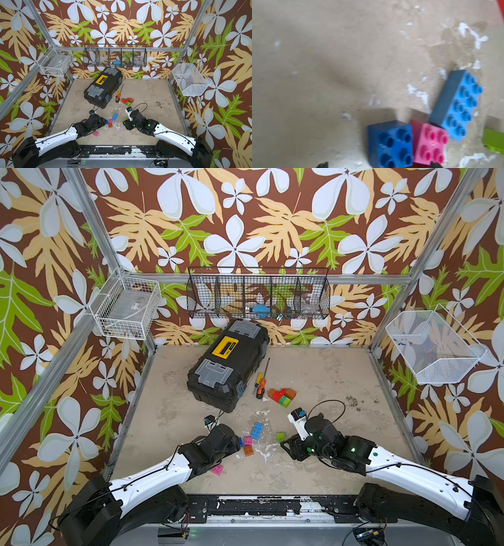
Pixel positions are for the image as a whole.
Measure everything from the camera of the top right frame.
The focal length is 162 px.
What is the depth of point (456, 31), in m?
0.192
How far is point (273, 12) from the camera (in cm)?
10.7
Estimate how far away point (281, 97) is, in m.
0.108
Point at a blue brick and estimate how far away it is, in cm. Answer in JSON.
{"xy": [388, 147], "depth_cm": 11.9}
